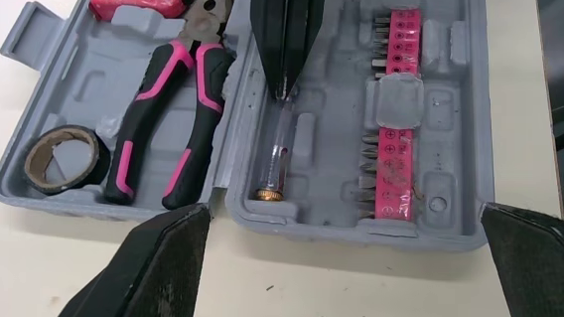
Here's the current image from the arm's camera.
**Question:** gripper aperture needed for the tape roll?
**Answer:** 44 mm

